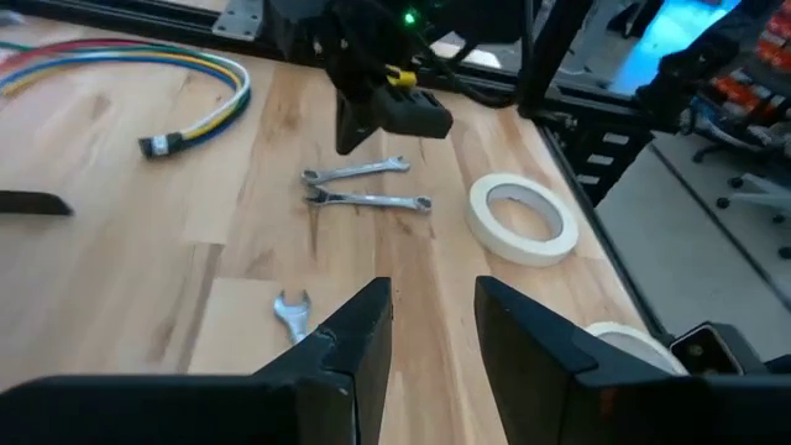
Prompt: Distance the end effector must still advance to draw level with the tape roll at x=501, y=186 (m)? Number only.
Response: 0.311

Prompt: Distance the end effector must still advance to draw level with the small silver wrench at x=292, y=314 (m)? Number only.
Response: 0.143

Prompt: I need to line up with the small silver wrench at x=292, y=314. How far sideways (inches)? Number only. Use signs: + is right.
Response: -3.3

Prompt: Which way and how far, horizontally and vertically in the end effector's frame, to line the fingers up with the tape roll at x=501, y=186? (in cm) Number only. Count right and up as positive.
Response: [+9.5, -4.8]

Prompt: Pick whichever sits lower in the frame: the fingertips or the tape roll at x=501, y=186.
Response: the fingertips

